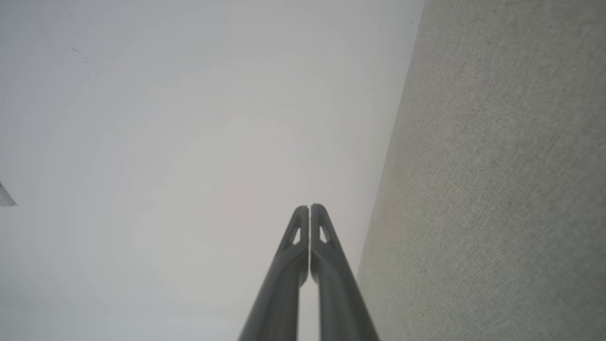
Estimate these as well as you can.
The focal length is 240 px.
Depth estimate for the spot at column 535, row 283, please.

13.5 cm

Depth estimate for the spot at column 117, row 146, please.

50.8 cm

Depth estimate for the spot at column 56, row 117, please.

47.8 cm

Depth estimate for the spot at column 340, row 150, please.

53.8 cm

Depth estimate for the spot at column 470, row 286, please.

18.8 cm

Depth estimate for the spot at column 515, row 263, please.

14.8 cm

